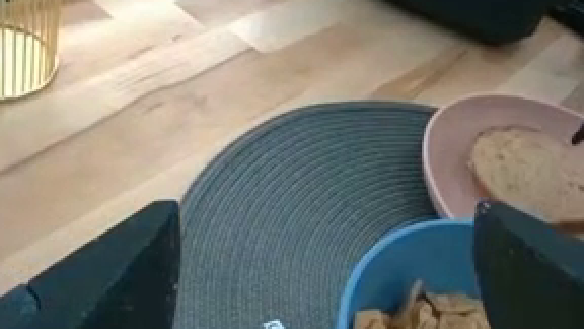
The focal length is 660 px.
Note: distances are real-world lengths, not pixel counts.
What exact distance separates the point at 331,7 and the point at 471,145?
0.634 ft

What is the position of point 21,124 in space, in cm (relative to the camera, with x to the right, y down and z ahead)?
(-15.5, -2.3, 36.9)

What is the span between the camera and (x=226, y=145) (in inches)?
15.84

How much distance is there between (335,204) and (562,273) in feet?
1.019

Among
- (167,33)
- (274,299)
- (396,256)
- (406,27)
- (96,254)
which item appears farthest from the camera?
(406,27)

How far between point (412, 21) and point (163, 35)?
0.762ft

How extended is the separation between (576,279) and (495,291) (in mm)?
21

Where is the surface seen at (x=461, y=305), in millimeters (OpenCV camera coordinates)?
(78, 64, 311)

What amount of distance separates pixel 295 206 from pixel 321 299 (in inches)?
2.43

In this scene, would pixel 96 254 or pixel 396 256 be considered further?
pixel 396 256

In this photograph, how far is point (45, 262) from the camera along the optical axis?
313 millimetres

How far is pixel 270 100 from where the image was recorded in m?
0.445

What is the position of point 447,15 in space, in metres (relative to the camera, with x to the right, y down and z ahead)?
(0.134, -0.130, 0.568)

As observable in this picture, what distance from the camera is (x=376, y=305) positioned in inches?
11.78

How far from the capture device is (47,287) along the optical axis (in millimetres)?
74

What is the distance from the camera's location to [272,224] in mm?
367

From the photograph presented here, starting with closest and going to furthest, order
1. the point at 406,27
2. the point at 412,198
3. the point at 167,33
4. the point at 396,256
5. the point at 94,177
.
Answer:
the point at 396,256, the point at 94,177, the point at 412,198, the point at 167,33, the point at 406,27

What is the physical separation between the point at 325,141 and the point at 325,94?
2.05 inches

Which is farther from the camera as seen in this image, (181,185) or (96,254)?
(181,185)

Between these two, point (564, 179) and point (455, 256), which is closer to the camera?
point (455, 256)

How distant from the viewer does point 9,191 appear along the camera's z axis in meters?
0.336

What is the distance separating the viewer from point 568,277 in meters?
0.080

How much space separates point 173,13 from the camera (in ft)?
1.602
